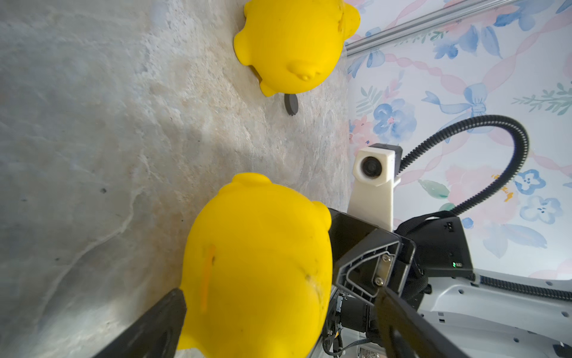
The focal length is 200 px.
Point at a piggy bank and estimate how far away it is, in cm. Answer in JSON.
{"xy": [289, 41], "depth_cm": 17.5}
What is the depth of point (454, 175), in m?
0.610
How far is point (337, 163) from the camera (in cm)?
55.2
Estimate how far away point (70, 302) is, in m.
0.095
